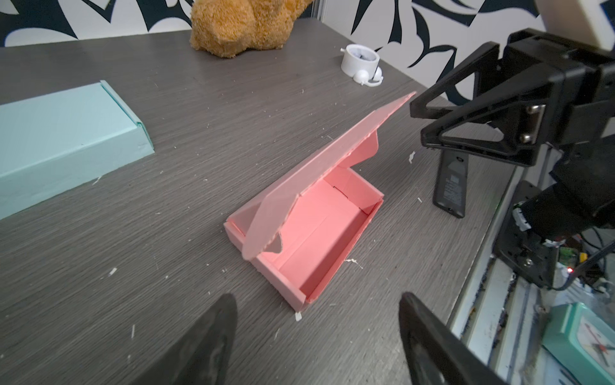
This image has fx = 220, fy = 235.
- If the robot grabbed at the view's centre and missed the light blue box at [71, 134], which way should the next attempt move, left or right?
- Left.
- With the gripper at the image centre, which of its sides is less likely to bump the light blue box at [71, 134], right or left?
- Right.
